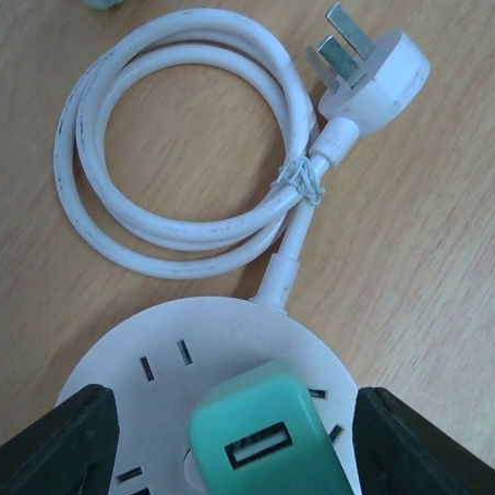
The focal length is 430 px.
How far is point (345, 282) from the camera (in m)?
0.159
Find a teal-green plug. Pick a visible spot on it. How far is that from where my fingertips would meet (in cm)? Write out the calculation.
Where the fingertips would meet: pixel (235, 409), depth ~ 9.5 cm
Teal-green plug: pixel (269, 466), depth ~ 8.1 cm
Ahead = object depth - fingertip depth = 8.1 - 9.5 = -1.4 cm
Right of the fingertips ~ 0.6 cm
Down from the fingertips ~ 0.6 cm
Distance = sqrt(ahead**2 + right**2 + down**2) = sqrt((-1.4)**2 + 0.6**2 + 0.6**2) = 1.6 cm
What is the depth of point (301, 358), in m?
0.128
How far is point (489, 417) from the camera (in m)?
0.150
